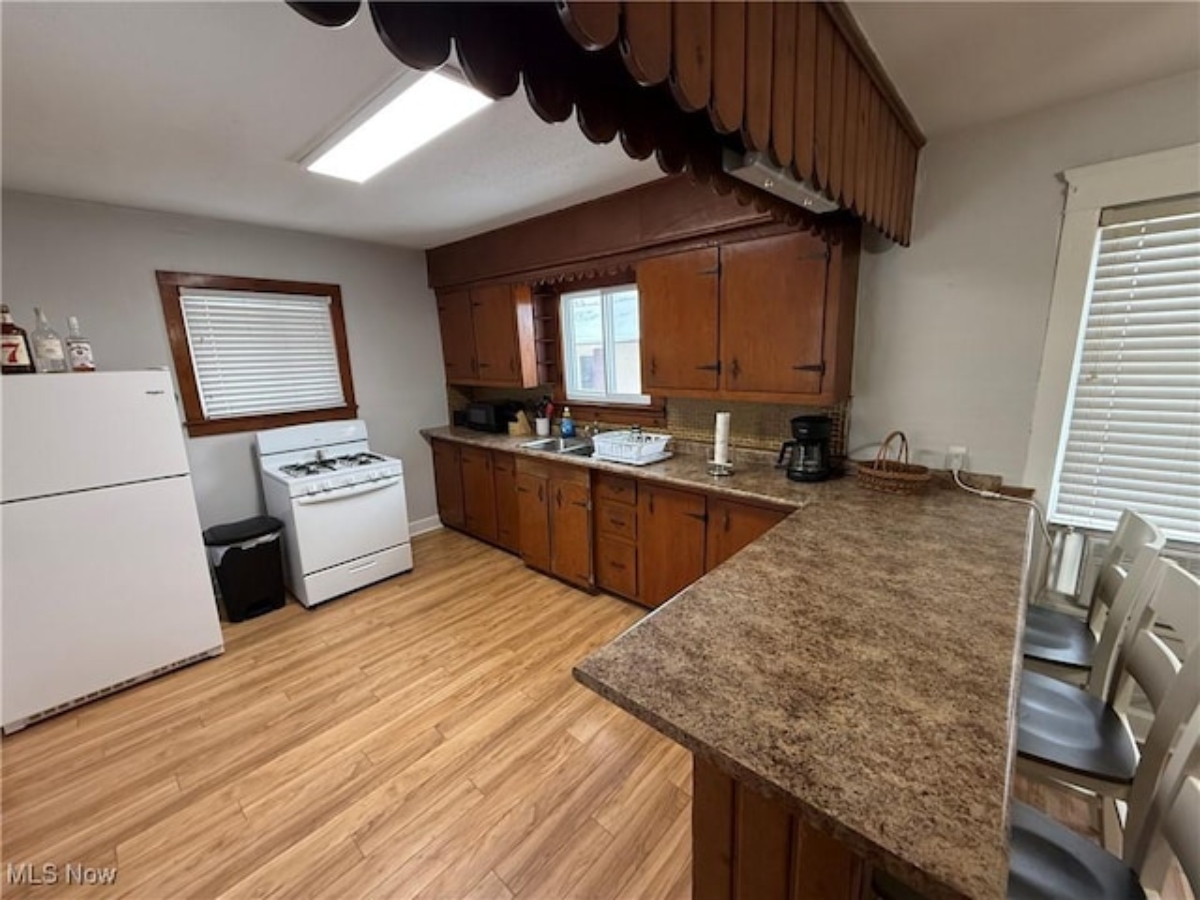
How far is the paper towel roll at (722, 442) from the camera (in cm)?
247.7
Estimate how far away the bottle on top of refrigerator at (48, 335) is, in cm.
216.2
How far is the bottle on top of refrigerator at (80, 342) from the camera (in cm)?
220.5
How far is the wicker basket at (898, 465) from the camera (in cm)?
208.8
